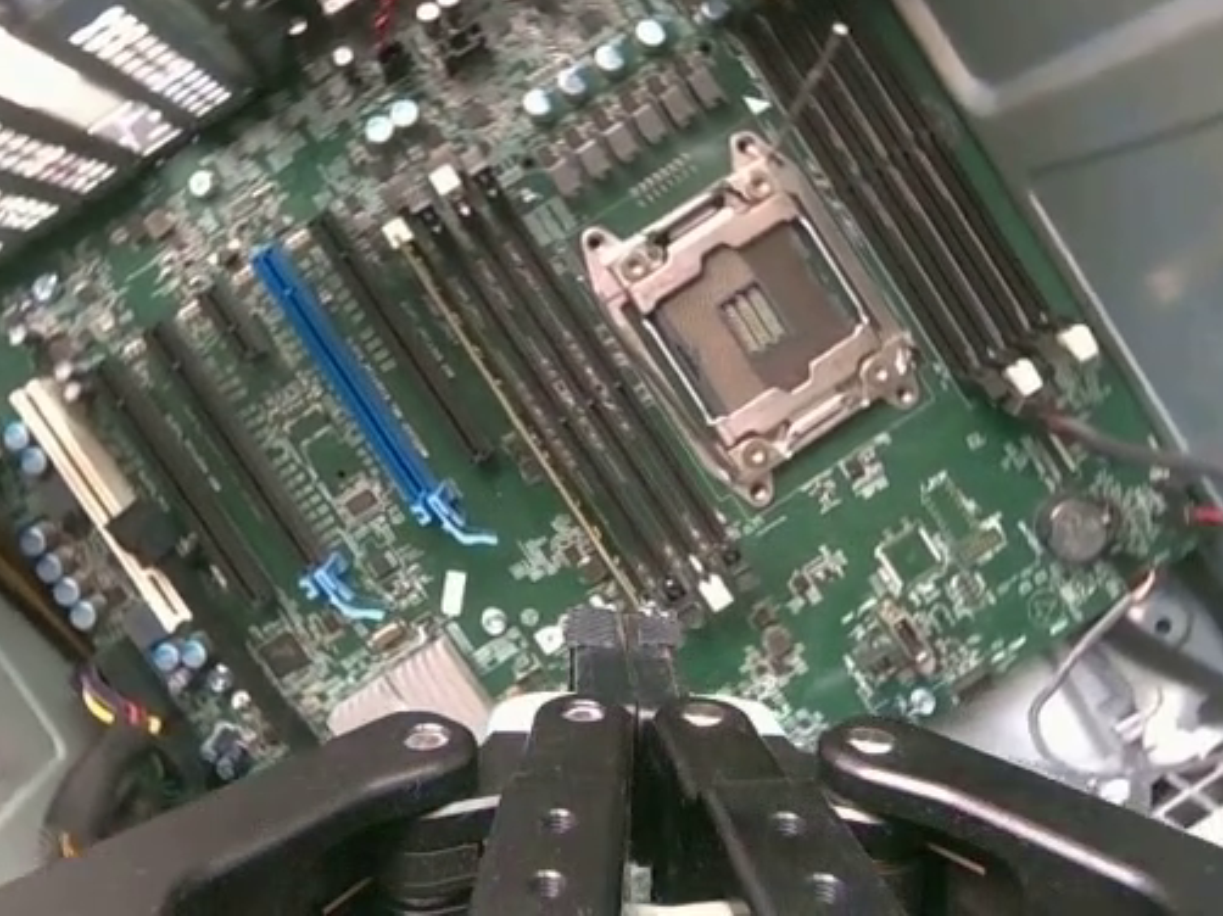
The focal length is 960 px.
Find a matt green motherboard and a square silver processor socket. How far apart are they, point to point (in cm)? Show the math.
Matt green motherboard: at (612, 281), depth ≈ 30.3 cm
Square silver processor socket: at (746, 305), depth ≈ 30.5 cm
Offset in the image plane ≈ 4.3 cm
Depth offset = 30.5 - 30.3 = 0.2 cm
Total distance = sqrt(offset in the image plane^2 + depth offset^2) = sqrt(4.3^2 + 0.2^2) = 4.3 cm
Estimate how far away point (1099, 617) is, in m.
0.310
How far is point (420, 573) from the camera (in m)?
0.306
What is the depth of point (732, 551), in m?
0.295
